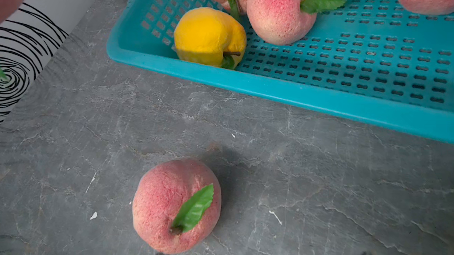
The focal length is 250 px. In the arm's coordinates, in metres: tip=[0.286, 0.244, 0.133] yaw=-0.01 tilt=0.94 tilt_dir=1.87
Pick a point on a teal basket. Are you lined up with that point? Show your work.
Teal basket: at (338, 105)
Going straight down, the gripper lands at: (325, 228)
Offset right in the picture ≈ 0.030 m
Offset up in the picture ≈ 0.059 m
Picture right, in the arm's axes = (cos(yaw), sin(yaw)) = (cos(-0.01), sin(-0.01)) = (1.000, -0.010)
Picture up, in the arm's axes = (-sin(yaw), cos(yaw)) = (0.010, 1.000)
Move = offset right × picture right + offset up × picture up = 0.030 × (1.000, -0.010) + 0.059 × (0.010, 1.000) = (0.031, 0.059) m
Target = tip + move = (0.286, 0.244) + (0.031, 0.059) = (0.317, 0.303) m
Distance to move = √(0.031² + 0.059²) = 0.067 m
Lined up (within 0.02 m)? 0.067 ≥ 0.02, so no
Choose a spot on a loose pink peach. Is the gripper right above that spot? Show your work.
Loose pink peach: at (176, 204)
Going straight down, the gripper lands at: (325, 228)
Offset right in the picture ≈ -0.103 m
Offset up in the picture ≈ 0.015 m
Picture right, in the arm's axes = (cos(yaw), sin(yaw)) = (cos(-0.01), sin(-0.01)) = (1.000, -0.010)
Picture up, in the arm's axes = (-sin(yaw), cos(yaw)) = (0.010, 1.000)
Move = offset right × picture right + offset up × picture up = -0.103 × (1.000, -0.010) + 0.015 × (0.010, 1.000) = (-0.103, 0.016) m
Target = tip + move = (0.286, 0.244) + (-0.103, 0.016) = (0.183, 0.260) m
Distance to move = √((-0.103)² + 0.016²) = 0.104 m
Lined up (within 0.02 m)? 0.104 ≥ 0.02, so no
